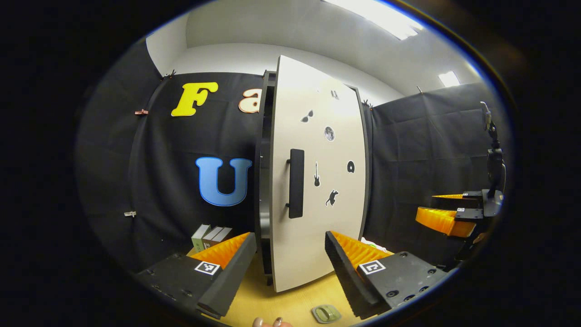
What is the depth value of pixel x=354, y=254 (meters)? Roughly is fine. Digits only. 0.09
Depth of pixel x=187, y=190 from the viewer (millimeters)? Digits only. 678
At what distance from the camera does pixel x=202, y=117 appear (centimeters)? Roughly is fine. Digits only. 72
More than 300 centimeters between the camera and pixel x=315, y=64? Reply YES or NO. NO
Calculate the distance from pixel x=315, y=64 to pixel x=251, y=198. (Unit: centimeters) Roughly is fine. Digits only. 167
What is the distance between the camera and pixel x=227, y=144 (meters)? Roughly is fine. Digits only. 0.77
